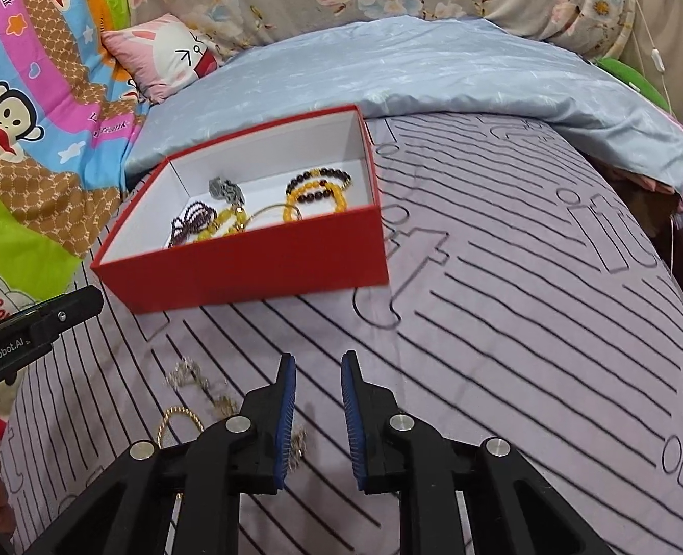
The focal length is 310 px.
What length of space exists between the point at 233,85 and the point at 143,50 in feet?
1.410

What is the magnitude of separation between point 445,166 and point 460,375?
0.709 ft

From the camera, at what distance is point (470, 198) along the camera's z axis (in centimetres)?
25.9

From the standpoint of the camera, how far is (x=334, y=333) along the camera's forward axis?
20.1 centimetres

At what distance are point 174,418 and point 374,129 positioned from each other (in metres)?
0.385

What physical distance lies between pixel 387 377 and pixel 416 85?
410 mm

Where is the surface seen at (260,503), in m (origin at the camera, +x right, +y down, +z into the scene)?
(-0.042, 0.123, 0.136)

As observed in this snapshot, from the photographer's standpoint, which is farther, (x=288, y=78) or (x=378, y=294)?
(x=288, y=78)

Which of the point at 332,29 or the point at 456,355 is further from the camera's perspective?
the point at 332,29

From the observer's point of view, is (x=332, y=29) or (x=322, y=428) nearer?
(x=322, y=428)

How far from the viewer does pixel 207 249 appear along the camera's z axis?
18.4 centimetres

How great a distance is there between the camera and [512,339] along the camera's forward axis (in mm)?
172

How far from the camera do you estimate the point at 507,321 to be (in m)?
0.180

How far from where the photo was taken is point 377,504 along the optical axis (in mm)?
129

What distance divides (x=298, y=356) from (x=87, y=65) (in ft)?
3.132

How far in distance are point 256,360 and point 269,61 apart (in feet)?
2.889

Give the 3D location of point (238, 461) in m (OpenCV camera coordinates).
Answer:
(-0.024, 0.045, 0.065)

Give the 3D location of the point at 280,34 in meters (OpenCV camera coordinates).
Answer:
(-0.201, -0.896, 0.894)

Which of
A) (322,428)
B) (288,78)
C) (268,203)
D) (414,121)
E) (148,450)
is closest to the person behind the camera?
(148,450)

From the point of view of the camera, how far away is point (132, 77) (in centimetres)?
68.0

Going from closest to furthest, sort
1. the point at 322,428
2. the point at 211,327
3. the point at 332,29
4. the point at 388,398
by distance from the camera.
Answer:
the point at 388,398 → the point at 322,428 → the point at 211,327 → the point at 332,29

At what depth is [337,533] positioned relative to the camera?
0.121 m

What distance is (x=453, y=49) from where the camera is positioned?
57.1cm
